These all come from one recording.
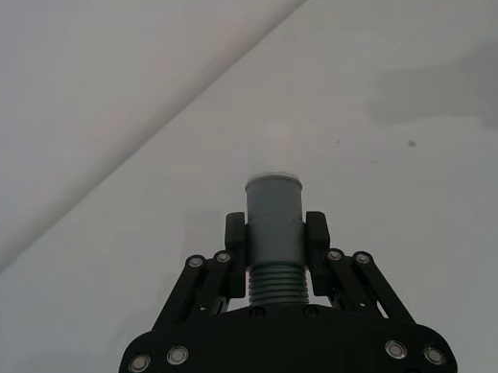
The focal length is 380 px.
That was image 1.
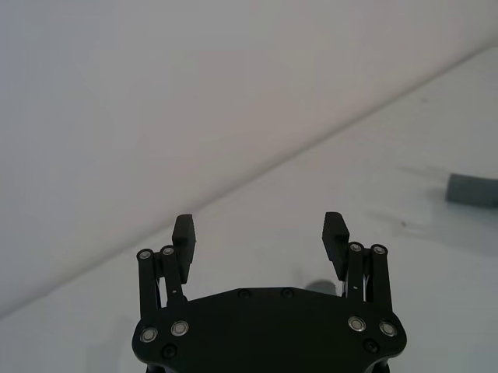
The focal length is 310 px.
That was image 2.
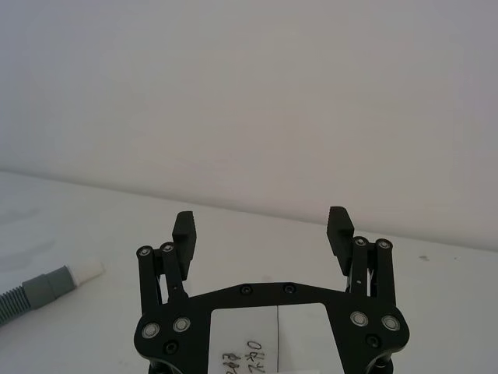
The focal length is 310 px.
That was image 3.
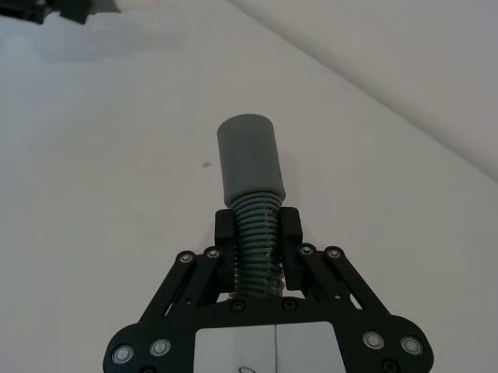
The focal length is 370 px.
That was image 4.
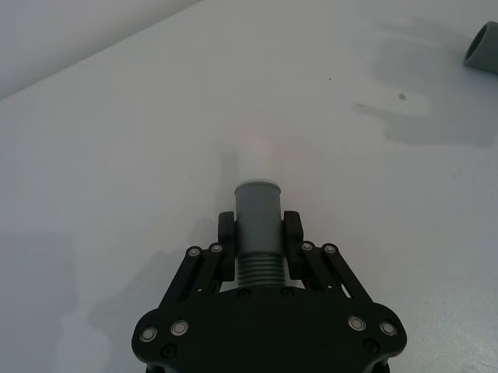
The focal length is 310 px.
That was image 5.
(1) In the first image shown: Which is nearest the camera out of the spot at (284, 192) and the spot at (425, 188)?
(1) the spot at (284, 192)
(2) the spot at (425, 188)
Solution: (1)
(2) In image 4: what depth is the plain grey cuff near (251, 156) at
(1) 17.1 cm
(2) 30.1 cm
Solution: (1)
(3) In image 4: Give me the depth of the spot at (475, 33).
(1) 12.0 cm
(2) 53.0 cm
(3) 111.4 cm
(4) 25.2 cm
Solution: (4)
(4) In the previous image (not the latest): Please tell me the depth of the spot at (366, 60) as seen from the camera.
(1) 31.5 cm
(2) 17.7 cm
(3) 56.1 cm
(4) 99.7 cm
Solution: (1)
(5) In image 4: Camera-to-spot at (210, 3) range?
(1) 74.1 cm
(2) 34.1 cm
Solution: (2)
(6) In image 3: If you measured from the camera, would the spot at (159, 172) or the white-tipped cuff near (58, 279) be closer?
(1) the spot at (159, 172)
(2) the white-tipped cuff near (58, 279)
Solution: (2)
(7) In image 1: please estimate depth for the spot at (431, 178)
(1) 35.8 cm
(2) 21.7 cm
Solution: (2)
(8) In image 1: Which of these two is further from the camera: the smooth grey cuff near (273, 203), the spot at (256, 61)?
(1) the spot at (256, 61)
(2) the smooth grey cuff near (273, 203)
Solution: (1)
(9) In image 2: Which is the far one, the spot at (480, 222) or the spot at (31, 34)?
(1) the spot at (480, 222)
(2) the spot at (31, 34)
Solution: (1)
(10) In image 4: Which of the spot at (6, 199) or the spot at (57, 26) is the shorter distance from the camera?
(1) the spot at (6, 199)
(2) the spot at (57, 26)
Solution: (1)
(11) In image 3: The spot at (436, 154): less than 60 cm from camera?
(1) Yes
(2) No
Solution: (1)
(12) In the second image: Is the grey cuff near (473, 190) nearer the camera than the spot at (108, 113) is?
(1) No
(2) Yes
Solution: (1)
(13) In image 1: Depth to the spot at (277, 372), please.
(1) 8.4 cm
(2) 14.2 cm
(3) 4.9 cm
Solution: (1)
